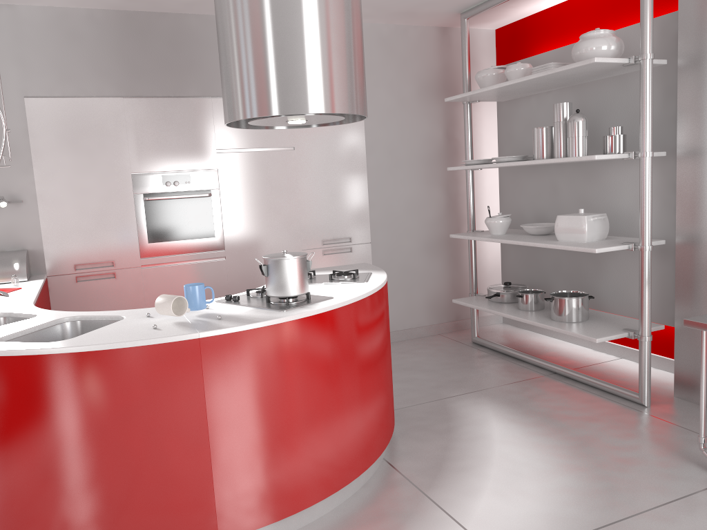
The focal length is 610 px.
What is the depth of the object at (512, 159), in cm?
417.8
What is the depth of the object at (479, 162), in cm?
453.1
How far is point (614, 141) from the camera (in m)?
3.489
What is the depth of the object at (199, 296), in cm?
246.5
